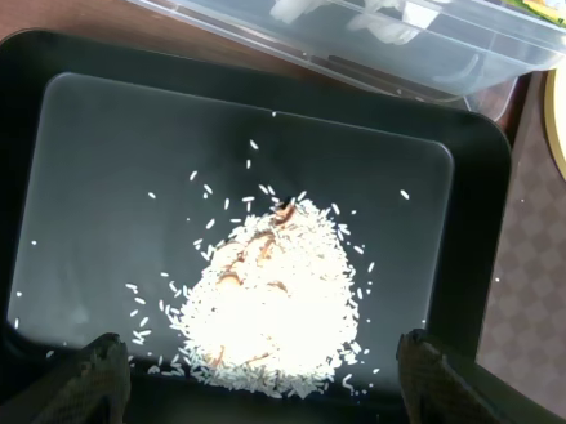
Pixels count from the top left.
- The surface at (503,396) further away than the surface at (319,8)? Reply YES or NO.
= NO
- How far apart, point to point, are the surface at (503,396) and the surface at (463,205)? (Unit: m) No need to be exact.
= 0.20
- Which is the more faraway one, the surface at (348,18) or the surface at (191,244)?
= surface at (191,244)
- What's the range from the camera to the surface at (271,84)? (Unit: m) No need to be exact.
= 0.22
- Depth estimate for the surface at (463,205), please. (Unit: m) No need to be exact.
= 0.25
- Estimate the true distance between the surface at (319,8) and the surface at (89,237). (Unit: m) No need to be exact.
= 0.18
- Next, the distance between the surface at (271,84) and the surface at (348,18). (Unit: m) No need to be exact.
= 0.05
